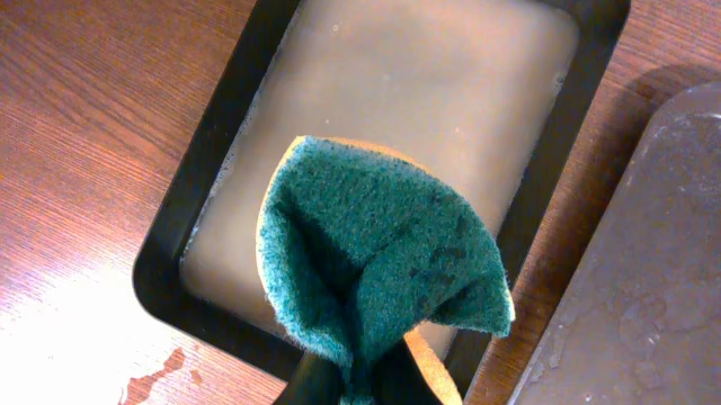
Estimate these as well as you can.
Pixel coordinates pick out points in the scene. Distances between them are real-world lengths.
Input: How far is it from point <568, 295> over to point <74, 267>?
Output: 31.4 centimetres.
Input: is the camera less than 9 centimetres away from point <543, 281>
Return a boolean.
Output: False
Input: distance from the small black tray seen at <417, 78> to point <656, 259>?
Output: 18.3 centimetres.
